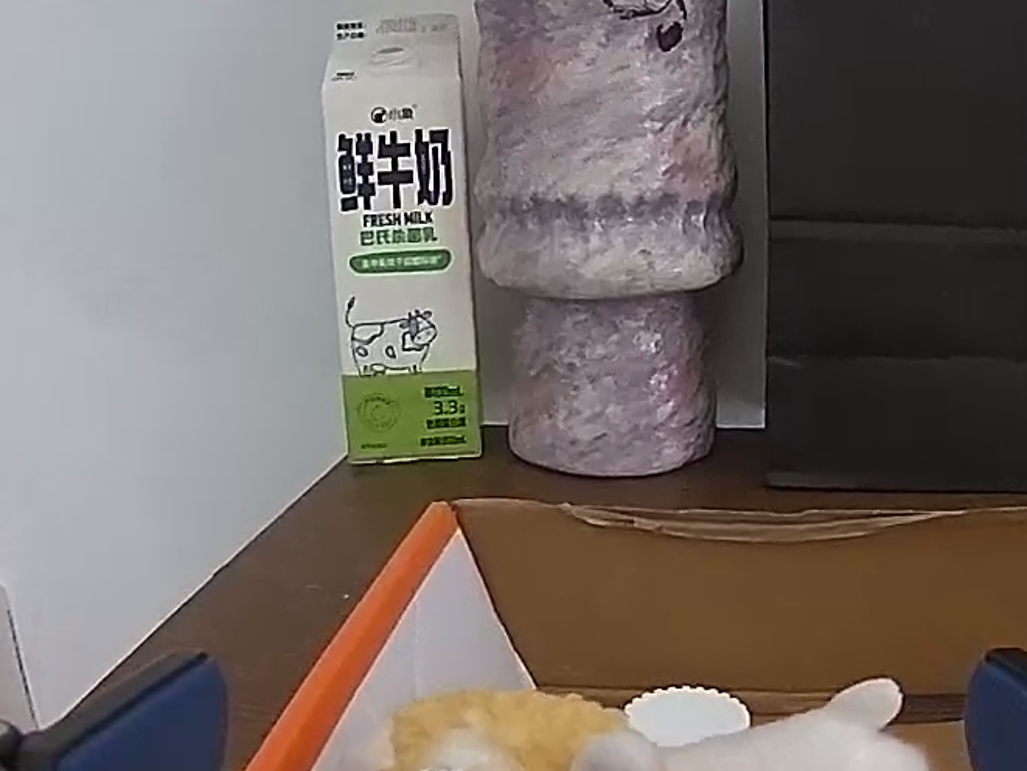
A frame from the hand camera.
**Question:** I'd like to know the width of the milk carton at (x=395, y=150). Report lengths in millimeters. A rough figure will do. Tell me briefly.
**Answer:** Around 70 millimeters, I'd say.

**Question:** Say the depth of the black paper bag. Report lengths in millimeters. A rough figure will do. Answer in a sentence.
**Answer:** Its depth is about 506 millimeters.

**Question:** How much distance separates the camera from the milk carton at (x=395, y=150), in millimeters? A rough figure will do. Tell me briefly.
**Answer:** 581 millimeters.

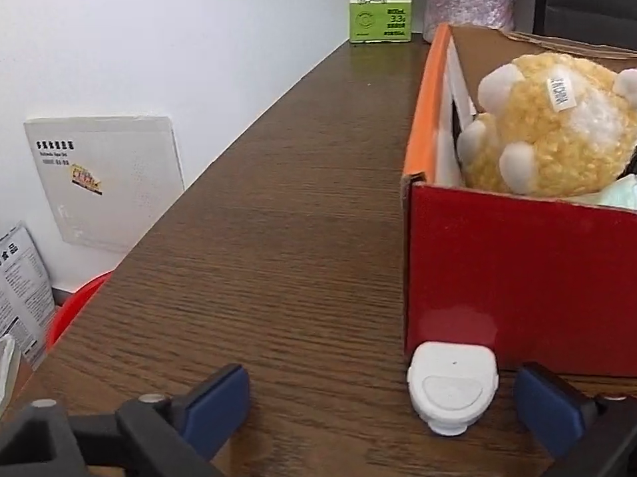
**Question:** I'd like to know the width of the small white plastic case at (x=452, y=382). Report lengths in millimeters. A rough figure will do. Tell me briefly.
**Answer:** Around 28 millimeters, I'd say.

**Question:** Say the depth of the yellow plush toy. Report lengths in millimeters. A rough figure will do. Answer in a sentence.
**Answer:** Its depth is about 156 millimeters.

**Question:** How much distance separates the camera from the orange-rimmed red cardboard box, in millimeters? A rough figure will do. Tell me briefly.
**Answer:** 137 millimeters.

